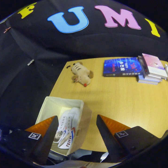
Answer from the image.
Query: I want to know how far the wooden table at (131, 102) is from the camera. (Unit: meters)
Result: 0.343 meters.
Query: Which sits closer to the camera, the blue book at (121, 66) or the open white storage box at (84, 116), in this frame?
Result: The open white storage box.
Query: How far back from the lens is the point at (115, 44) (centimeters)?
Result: 55.9 centimeters.
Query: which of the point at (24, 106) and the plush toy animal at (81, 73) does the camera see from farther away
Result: The point at (24, 106).
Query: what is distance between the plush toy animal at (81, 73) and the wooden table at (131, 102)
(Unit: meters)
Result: 0.387 meters.
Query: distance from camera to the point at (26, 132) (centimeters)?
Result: 5.7 centimeters.
